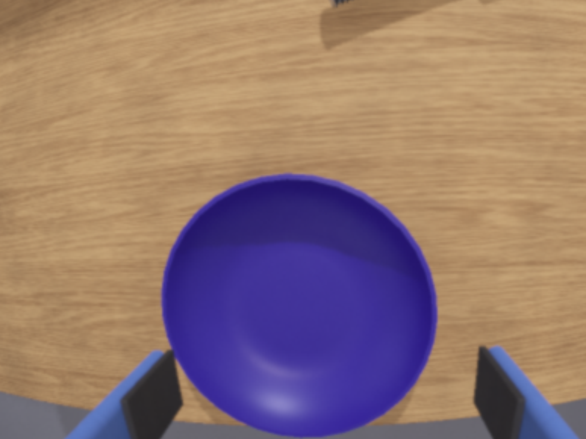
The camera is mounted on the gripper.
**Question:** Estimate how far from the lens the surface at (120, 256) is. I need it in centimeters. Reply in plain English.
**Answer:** From the lens, the surface at (120, 256) is about 28.3 centimeters away.

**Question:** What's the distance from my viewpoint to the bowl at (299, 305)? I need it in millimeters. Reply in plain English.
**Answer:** The camera sees the bowl at (299, 305) at a depth of 261 millimeters.

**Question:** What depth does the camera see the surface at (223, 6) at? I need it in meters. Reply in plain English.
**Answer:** The camera sees the surface at (223, 6) at a depth of 0.252 meters.

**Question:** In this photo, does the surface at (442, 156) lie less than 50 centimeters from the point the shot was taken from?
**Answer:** yes

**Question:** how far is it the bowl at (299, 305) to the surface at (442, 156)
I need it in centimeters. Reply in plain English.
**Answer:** The Euclidean distance from the bowl at (299, 305) to the surface at (442, 156) measures 13.1 centimeters.

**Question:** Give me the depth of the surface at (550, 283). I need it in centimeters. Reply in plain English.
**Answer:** The depth of the surface at (550, 283) is 23.7 centimeters.

